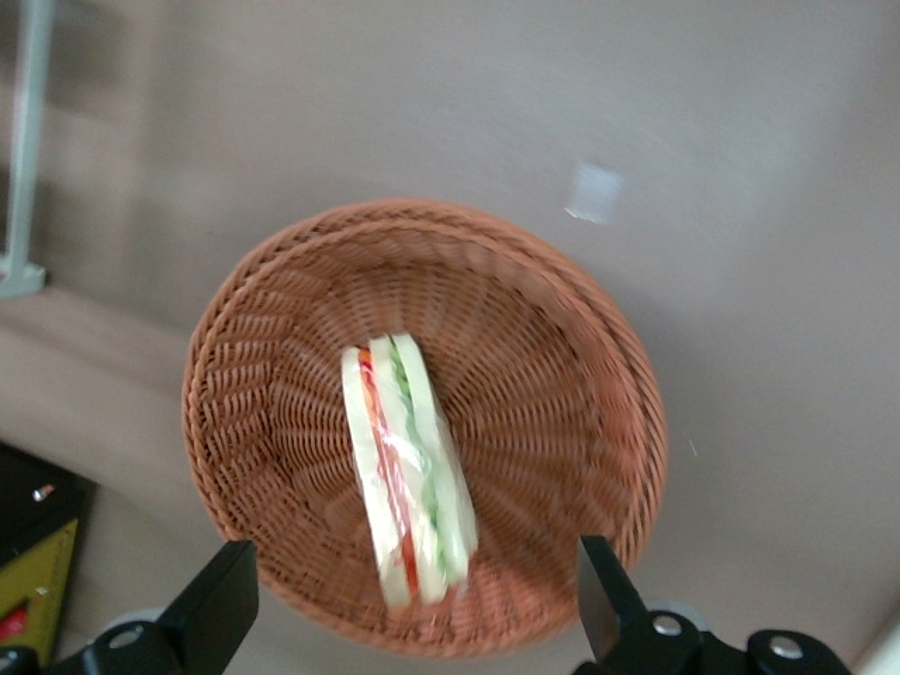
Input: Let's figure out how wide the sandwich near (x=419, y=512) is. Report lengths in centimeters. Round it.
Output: 5 cm or so.
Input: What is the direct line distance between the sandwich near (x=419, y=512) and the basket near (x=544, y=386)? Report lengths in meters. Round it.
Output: It comes to 0.12 m.
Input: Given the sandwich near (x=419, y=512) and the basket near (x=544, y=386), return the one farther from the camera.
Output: The basket lies farther out.
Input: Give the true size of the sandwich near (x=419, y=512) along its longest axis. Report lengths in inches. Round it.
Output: About 6 in.
